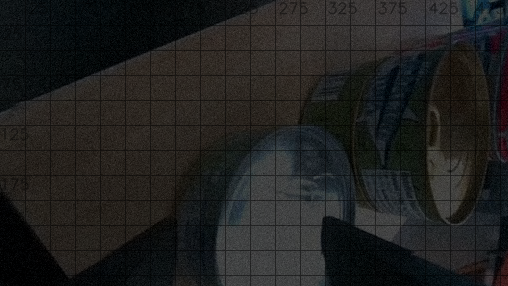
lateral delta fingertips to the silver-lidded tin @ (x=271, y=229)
0.8 cm right
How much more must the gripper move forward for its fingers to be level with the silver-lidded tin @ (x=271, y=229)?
approx. 1.0 cm
